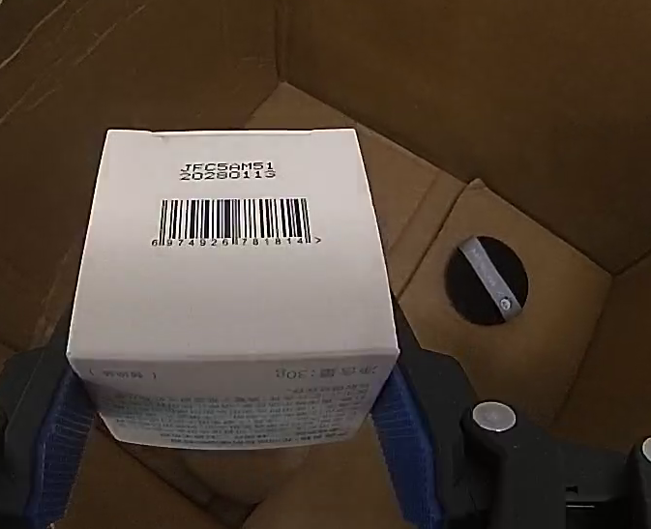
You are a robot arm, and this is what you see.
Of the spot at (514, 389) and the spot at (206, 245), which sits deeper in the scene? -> The spot at (514, 389)
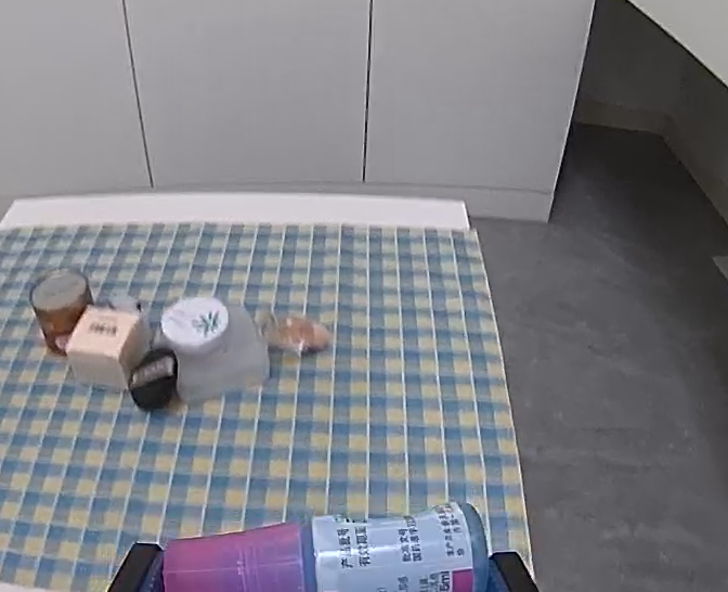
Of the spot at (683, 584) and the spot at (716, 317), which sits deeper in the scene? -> The spot at (716, 317)
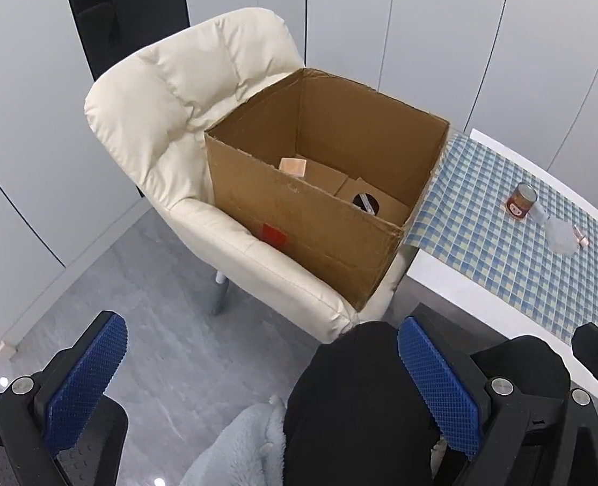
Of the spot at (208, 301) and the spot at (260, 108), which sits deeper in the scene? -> The spot at (208, 301)
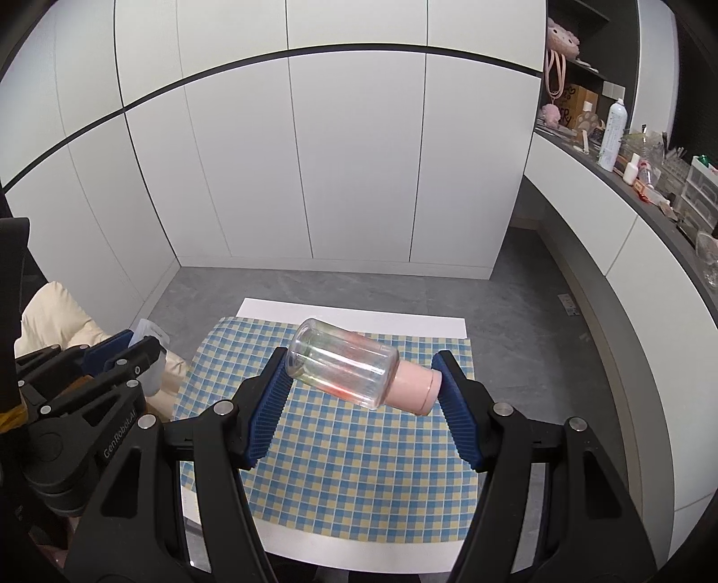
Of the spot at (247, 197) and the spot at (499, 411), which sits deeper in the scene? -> The spot at (247, 197)
